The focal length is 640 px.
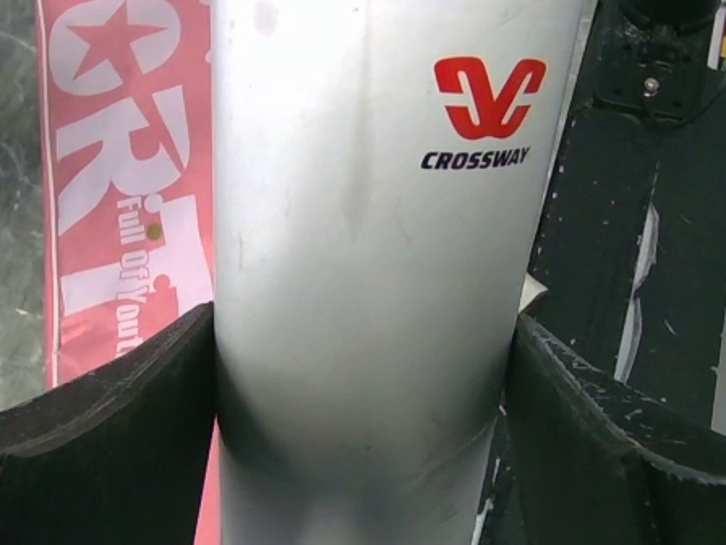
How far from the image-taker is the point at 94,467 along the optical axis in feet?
0.269

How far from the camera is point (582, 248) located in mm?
391

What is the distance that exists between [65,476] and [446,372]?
62 millimetres

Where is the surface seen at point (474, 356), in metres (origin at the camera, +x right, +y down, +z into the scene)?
(0.020, 0.015, 0.115)

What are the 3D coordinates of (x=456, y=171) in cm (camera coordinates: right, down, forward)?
(1.4, -1.5, 9.5)

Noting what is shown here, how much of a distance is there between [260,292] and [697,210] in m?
0.364

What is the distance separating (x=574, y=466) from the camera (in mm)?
91

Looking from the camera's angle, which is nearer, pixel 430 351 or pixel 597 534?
pixel 597 534

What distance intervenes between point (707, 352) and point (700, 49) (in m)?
0.217

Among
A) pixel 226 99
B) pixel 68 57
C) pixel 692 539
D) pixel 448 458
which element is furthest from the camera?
pixel 68 57

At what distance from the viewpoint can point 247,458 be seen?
126mm

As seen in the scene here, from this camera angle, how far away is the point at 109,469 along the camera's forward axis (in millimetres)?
86

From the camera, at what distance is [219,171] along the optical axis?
11.0 centimetres

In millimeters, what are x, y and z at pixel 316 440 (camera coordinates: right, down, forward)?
(-8, 30, 115)

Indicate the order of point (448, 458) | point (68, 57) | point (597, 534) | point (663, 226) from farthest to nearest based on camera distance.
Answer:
point (68, 57) > point (663, 226) > point (448, 458) > point (597, 534)

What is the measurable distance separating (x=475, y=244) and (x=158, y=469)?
62mm

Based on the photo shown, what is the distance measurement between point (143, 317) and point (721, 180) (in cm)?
37.6

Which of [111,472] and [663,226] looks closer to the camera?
[111,472]

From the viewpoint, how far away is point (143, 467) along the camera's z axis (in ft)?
0.320

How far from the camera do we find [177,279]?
1.322 feet

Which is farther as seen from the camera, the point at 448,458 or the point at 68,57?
the point at 68,57

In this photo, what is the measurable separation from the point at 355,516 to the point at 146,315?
0.306 m

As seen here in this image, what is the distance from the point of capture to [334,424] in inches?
4.46
